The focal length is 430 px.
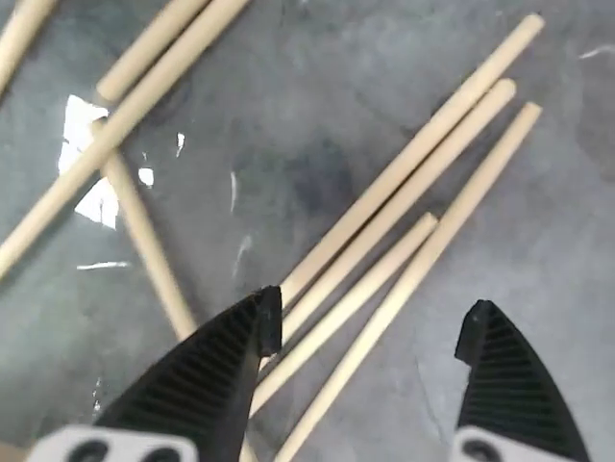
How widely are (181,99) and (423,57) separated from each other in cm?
6.5

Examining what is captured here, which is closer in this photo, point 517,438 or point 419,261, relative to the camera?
point 517,438

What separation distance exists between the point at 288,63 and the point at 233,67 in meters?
0.015

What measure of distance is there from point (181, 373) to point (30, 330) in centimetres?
8.8

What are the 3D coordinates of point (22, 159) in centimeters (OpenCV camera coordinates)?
(-8.4, -2.0, 12.3)

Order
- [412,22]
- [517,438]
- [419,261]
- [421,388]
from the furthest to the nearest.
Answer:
[421,388], [419,261], [412,22], [517,438]

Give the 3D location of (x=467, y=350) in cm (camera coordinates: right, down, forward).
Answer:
(3.7, 2.9, 10.7)

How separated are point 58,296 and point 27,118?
5.7 centimetres

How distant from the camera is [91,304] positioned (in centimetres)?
14.3

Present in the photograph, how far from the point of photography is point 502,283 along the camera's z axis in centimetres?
14.1

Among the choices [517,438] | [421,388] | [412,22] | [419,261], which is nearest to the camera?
[517,438]

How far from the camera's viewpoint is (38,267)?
0.450 ft

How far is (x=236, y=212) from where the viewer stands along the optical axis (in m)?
0.130

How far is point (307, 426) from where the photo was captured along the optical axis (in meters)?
0.165

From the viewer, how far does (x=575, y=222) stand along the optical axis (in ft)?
0.433

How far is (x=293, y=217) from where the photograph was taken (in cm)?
13.1

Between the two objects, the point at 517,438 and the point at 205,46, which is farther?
the point at 205,46

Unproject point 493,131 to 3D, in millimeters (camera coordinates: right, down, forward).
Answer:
(49, -28, 121)

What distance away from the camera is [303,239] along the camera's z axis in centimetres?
13.4

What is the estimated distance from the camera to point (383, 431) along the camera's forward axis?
0.167 m

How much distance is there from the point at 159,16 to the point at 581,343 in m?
0.165

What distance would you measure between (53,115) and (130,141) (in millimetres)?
21

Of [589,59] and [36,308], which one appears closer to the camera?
[589,59]
